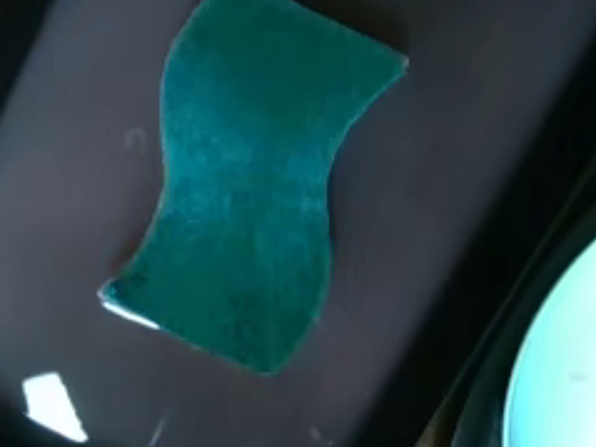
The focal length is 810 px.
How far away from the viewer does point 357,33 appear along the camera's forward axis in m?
0.270

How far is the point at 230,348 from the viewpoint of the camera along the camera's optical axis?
273 millimetres

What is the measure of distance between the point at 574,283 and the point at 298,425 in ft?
0.356

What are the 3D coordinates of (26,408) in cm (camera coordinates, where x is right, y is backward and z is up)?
(-10.5, -29.7, -7.1)

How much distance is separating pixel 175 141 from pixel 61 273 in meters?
0.069

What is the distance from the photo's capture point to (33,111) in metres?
0.284

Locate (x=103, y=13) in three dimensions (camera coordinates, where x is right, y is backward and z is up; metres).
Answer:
(-0.069, -0.283, 0.074)

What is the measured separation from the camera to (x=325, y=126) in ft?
0.898

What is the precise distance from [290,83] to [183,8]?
51 millimetres

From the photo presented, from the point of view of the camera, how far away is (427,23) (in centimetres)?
29.7

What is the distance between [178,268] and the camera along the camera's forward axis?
0.271 metres

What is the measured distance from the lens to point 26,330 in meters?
0.293

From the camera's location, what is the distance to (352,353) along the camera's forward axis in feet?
1.011

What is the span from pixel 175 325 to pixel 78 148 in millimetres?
75

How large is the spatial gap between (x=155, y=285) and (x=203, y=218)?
0.091 feet

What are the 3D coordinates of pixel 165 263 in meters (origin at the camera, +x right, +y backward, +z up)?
(-0.045, -0.271, -0.013)

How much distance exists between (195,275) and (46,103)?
0.275ft

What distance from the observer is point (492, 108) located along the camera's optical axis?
30.3cm
